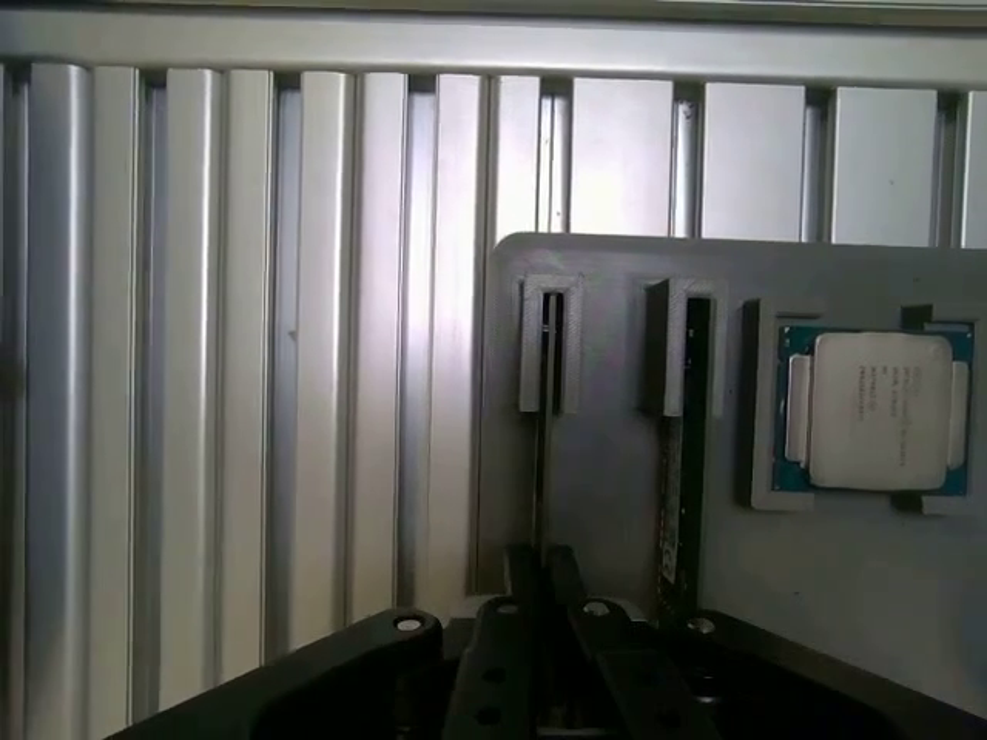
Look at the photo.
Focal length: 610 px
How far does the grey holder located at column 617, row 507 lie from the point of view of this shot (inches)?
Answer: Its depth is about 6.9in.
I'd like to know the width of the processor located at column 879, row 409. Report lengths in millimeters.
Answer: Approximately 51mm.
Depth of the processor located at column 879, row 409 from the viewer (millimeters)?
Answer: Somewhere near 161mm.
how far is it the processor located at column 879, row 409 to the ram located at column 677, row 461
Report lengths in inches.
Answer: Roughly 2.2in.
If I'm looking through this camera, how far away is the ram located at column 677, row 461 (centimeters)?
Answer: About 16.1cm.
